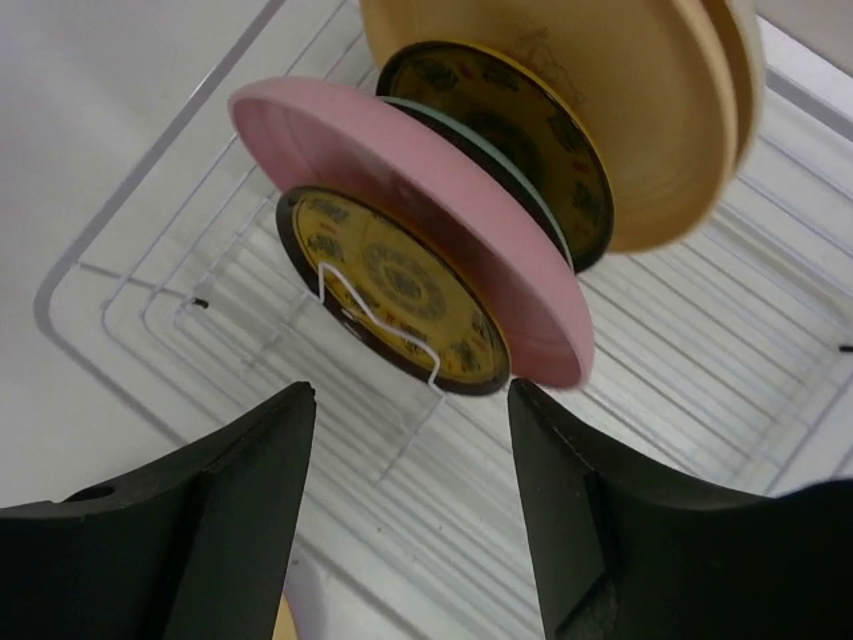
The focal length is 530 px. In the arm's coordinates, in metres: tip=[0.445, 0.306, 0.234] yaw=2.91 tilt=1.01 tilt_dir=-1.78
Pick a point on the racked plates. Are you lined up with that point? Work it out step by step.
Racked plates: pixel (413, 227)
Where the gripper would land if lowered straight down: (433, 395)
Offset right in the picture ≈ -0.003 m
Offset up in the picture ≈ 0.068 m
Picture right, in the arm's axes = (cos(yaw), sin(yaw)) = (cos(2.91), sin(2.91)) = (-0.973, 0.230)
Picture up, in the arm's axes = (-sin(yaw), cos(yaw)) = (-0.230, -0.973)
Move = offset right × picture right + offset up × picture up = -0.003 × (-0.973, 0.230) + 0.068 × (-0.230, -0.973) = (-0.013, -0.067) m
Target = tip + move = (0.445, 0.306) + (-0.013, -0.067) = (0.432, 0.239) m
Distance to move = √((-0.013)² + (-0.067)²) = 0.068 m
Lined up (within 0.02 m)? 0.068 ≥ 0.02, so no
